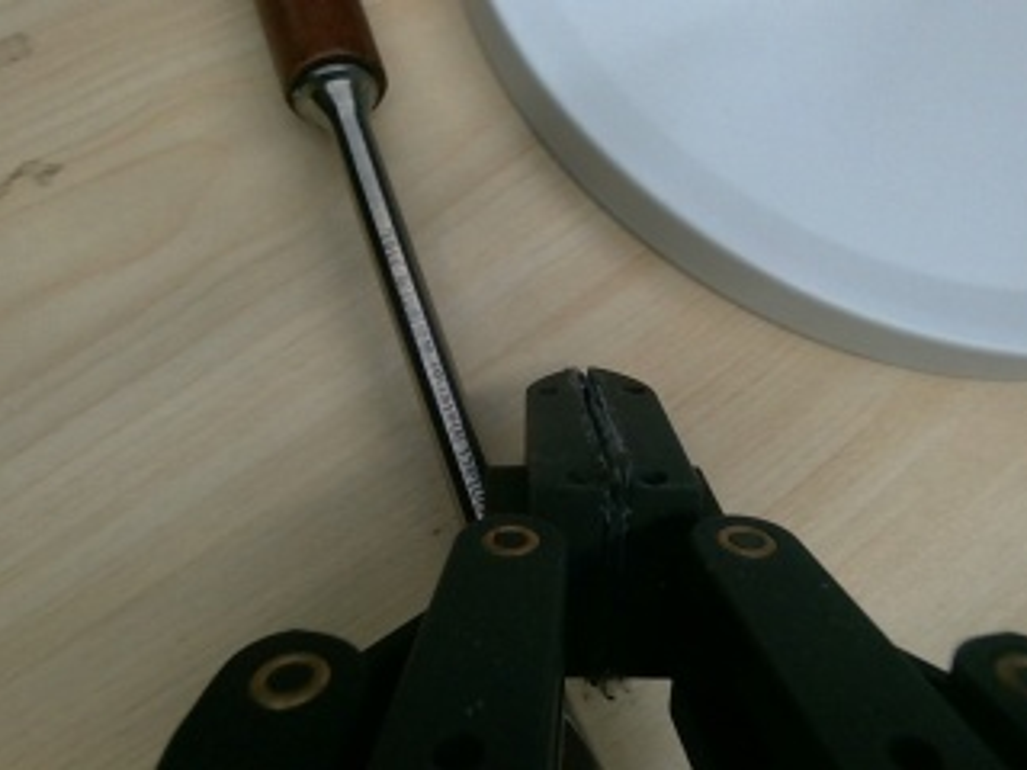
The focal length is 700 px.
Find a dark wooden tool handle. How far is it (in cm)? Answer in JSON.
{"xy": [335, 40], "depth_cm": 11.2}
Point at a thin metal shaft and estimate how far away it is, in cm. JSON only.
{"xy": [335, 94], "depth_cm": 10.5}
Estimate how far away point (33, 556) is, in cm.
10.5
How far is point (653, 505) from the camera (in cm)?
7.6
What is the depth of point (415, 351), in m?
0.089
